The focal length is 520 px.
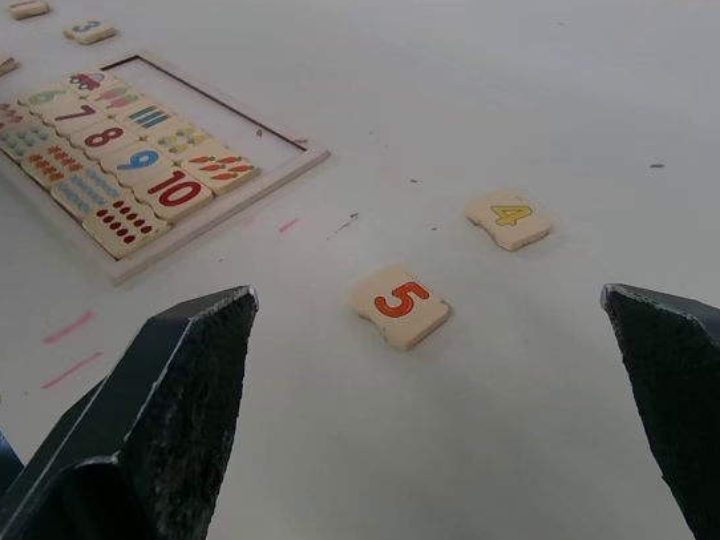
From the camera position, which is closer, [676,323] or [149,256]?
[676,323]

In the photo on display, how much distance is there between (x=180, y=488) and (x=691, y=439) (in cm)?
7.2

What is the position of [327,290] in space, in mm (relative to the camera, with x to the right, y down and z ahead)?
(-14, 9, 219)

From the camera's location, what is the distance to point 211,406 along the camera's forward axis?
0.258 ft

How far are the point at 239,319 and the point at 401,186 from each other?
0.183 metres

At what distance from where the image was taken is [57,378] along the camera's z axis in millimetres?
195

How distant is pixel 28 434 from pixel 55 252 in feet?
0.310

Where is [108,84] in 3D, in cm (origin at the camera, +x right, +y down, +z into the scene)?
(-16.5, -12.1, 34.0)

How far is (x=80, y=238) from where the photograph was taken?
0.246 meters

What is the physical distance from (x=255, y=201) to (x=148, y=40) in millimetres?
220

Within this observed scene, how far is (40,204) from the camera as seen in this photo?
10.40 inches

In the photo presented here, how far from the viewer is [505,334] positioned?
0.648ft

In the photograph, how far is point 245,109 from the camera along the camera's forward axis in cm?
31.8

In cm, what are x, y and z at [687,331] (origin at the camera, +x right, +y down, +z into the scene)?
(4.8, 0.9, 7.3)

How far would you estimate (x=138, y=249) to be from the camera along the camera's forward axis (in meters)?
0.238

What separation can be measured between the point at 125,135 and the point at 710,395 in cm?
31.0

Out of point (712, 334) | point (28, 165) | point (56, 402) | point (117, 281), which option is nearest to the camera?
point (712, 334)

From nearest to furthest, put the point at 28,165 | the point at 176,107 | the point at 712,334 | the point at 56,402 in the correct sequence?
the point at 712,334 → the point at 56,402 → the point at 28,165 → the point at 176,107

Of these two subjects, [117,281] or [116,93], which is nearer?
[117,281]

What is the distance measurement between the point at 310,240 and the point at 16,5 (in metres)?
0.396

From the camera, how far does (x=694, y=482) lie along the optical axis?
73 millimetres

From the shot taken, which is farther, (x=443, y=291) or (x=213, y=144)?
(x=213, y=144)

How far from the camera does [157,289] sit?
22.5 centimetres
